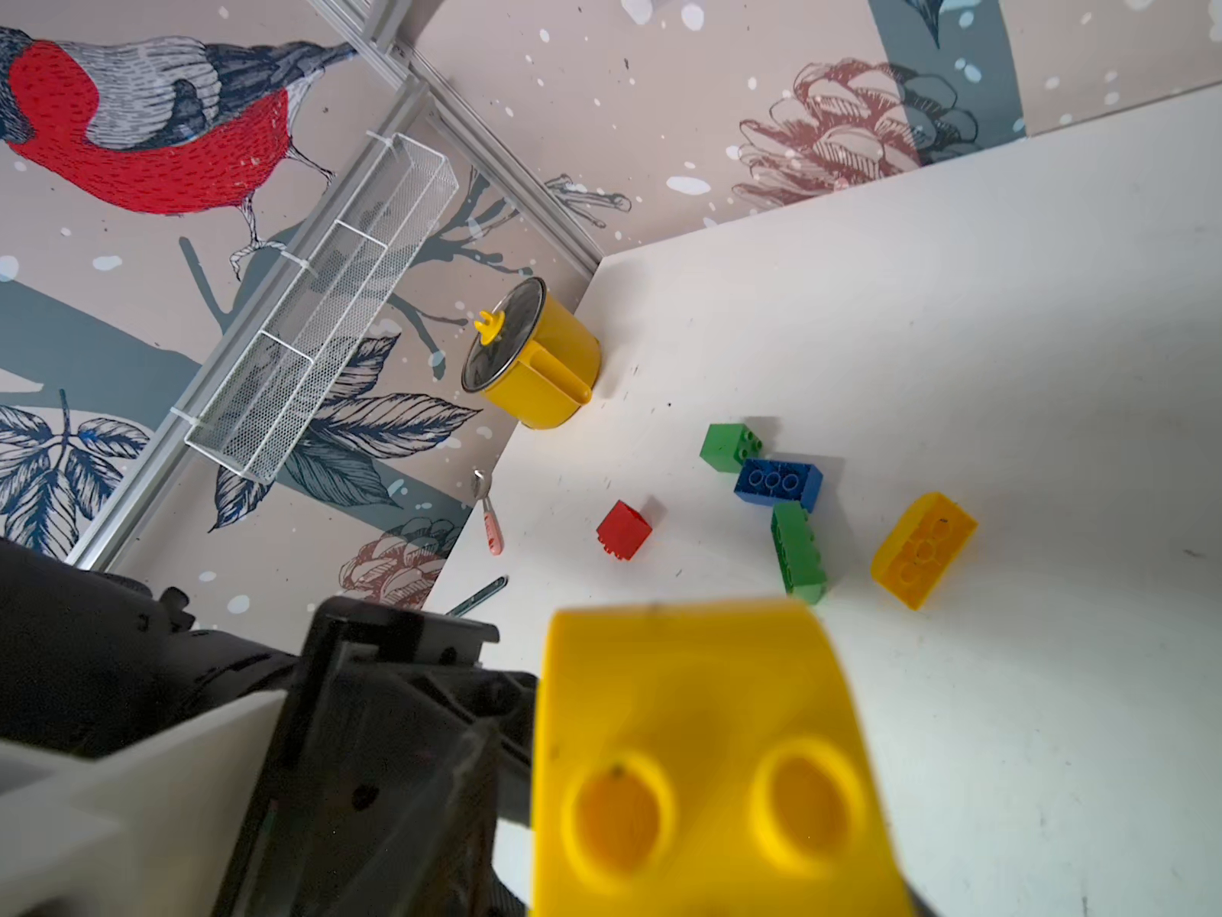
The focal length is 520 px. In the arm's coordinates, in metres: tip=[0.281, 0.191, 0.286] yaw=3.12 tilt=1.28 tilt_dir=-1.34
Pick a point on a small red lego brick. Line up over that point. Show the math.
Small red lego brick: pixel (625, 529)
Where the gripper would land: (991, 869)
Gap right in the image ≈ -0.207 m
Gap up in the image ≈ 0.253 m
Image right, in the arm's axes = (cos(yaw), sin(yaw)) = (cos(3.12), sin(3.12)) = (-1.000, 0.022)
Image up, in the arm's axes = (-sin(yaw), cos(yaw)) = (-0.022, -1.000)
Move = gap right · image right + gap up · image up = -0.207 · (-1.000, 0.022) + 0.253 · (-0.022, -1.000) = (0.201, -0.258) m
Target = tip + move = (0.281, 0.191) + (0.201, -0.258) = (0.482, -0.067) m
Length of the move = √(0.201² + (-0.258)²) = 0.327 m
Lined up before the move (within 0.02 m)? 0.327 ≥ 0.02, so no
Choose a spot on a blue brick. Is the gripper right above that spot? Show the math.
Blue brick: pixel (772, 482)
Where the gripper would land: (991, 869)
Gap right in the image ≈ -0.056 m
Gap up in the image ≈ 0.237 m
Image right, in the arm's axes = (cos(yaw), sin(yaw)) = (cos(3.12), sin(3.12)) = (-1.000, 0.022)
Image up, in the arm's axes = (-sin(yaw), cos(yaw)) = (-0.022, -1.000)
Move = gap right · image right + gap up · image up = -0.056 · (-1.000, 0.022) + 0.237 · (-0.022, -1.000) = (0.051, -0.238) m
Target = tip + move = (0.281, 0.191) + (0.051, -0.238) = (0.332, -0.047) m
Length of the move = √(0.051² + (-0.238)²) = 0.243 m
Lined up (within 0.02 m)? 0.243 ≥ 0.02, so no
